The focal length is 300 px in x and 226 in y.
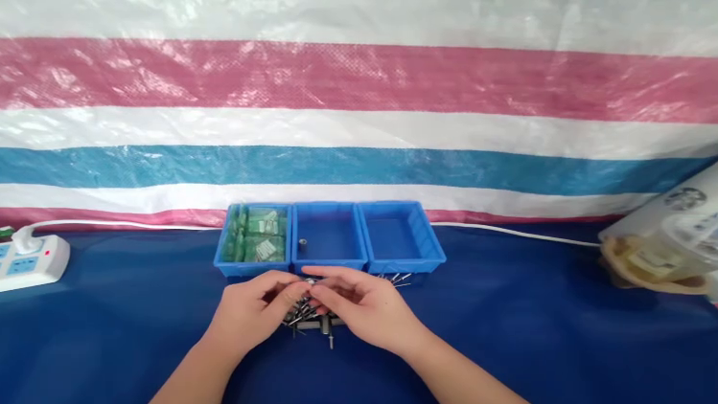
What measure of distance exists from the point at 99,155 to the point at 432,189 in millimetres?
454

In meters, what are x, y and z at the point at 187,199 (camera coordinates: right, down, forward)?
(-0.256, -0.007, 0.426)

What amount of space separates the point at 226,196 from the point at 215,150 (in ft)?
0.318

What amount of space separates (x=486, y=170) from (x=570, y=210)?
0.174 m

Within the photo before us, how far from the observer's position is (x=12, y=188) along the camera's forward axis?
37.0cm

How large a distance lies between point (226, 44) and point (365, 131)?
0.586 ft

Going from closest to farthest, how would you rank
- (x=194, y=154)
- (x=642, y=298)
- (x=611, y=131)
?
(x=194, y=154), (x=611, y=131), (x=642, y=298)

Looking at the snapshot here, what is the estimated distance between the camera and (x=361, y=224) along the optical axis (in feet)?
1.439

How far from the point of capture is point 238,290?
27.1 cm

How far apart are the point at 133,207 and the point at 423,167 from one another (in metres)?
0.425

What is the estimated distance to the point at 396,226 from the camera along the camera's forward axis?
55.4 centimetres

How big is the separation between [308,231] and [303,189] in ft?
0.294

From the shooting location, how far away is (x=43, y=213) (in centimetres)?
40.5

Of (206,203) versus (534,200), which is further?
(534,200)

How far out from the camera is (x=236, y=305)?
26.1 centimetres

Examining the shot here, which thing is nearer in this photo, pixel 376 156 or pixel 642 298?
pixel 376 156

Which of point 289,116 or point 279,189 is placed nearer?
point 289,116

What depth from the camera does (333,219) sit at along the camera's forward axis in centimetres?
49.1

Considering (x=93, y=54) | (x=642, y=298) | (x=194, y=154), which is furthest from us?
(x=642, y=298)

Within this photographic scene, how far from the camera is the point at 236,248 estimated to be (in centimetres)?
38.6

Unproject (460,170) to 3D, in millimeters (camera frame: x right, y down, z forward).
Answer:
(133, -52, 462)

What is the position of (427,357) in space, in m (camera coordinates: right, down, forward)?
(0.062, 0.182, 0.252)

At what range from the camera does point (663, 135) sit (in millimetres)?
433
